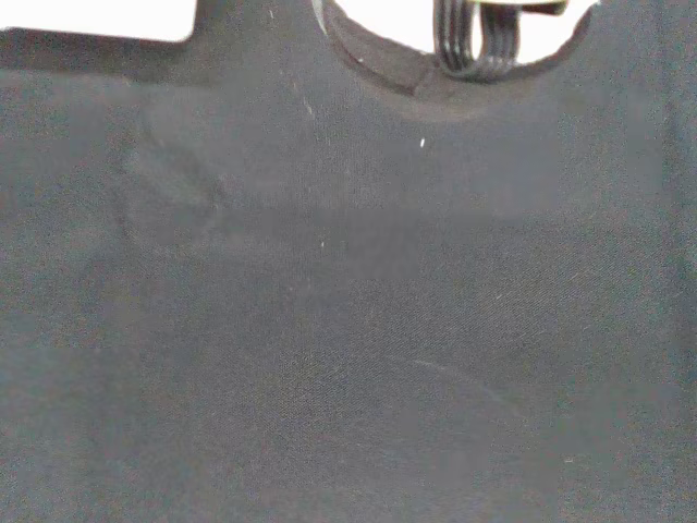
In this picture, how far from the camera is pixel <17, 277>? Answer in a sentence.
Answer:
The camera is separated from pixel <17, 277> by 0.252 m.
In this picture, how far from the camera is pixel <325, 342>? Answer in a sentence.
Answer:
The camera is separated from pixel <325, 342> by 0.258 m.
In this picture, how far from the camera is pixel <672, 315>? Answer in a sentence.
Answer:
The camera is separated from pixel <672, 315> by 0.274 m.
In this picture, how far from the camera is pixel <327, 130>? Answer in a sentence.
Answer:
The camera is separated from pixel <327, 130> by 0.276 m.
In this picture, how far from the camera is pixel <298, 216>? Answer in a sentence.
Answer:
The camera is separated from pixel <298, 216> by 0.267 m.
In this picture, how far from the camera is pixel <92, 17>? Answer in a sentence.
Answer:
The camera is separated from pixel <92, 17> by 0.259 m.
